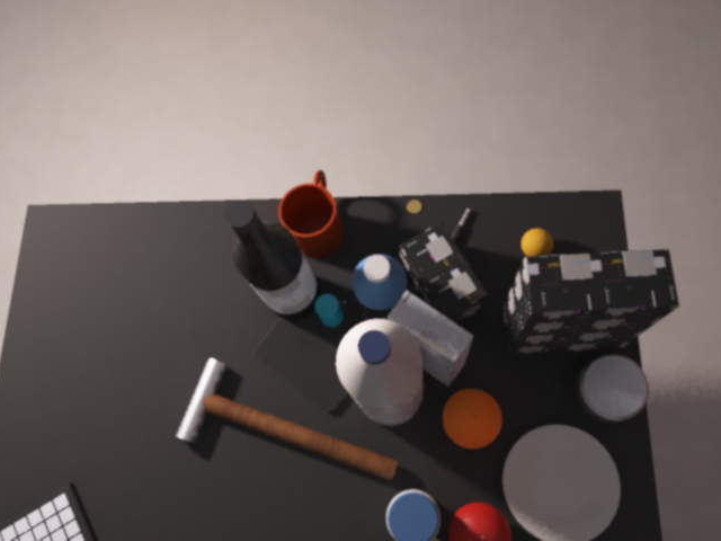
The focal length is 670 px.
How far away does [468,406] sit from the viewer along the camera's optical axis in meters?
0.826

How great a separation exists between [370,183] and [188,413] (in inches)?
40.26

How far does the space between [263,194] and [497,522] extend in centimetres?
121.6

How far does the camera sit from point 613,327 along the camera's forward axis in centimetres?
77.4

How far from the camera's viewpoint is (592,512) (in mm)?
829

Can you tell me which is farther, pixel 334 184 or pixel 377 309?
pixel 334 184

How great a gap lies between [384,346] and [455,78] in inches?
55.75

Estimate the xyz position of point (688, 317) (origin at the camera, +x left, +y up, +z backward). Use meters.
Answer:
(-0.789, -0.112, -1.608)

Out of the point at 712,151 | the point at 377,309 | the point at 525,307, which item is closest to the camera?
the point at 525,307

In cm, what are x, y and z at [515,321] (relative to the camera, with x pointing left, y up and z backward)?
(-18.9, -6.2, -81.8)

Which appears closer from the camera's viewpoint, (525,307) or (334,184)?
(525,307)

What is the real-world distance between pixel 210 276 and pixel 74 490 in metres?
0.337

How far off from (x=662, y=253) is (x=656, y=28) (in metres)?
1.415

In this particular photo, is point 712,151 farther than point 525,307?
Yes

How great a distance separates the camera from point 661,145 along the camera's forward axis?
175.0cm

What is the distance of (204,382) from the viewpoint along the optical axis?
0.907 m

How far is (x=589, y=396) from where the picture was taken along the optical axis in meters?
0.847

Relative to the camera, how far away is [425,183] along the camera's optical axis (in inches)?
70.02

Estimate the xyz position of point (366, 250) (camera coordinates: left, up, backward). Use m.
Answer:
(-0.009, 0.029, -0.972)

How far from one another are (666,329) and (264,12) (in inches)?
55.84

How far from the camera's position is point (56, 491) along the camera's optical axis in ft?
2.929

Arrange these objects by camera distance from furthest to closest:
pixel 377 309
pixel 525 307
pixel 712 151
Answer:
pixel 712 151, pixel 377 309, pixel 525 307

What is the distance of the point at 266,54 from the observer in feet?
6.394
